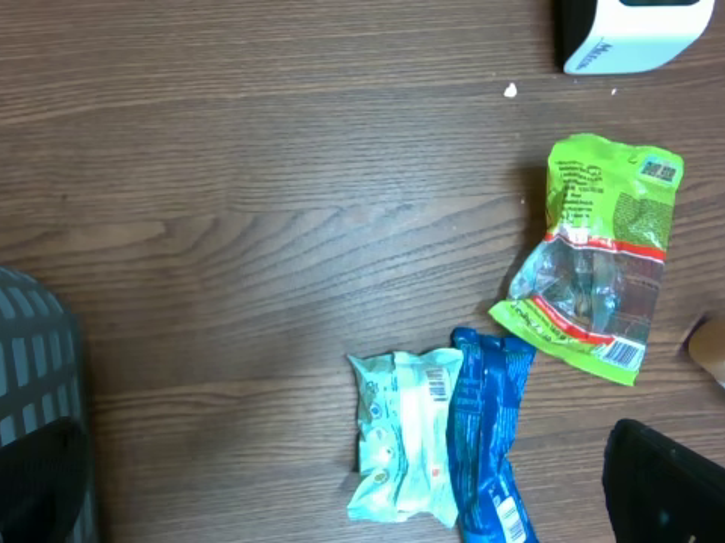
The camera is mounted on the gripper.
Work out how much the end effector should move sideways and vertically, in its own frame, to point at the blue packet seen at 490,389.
right by 11.0 cm, down by 16.1 cm

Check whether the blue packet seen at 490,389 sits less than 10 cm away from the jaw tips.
no

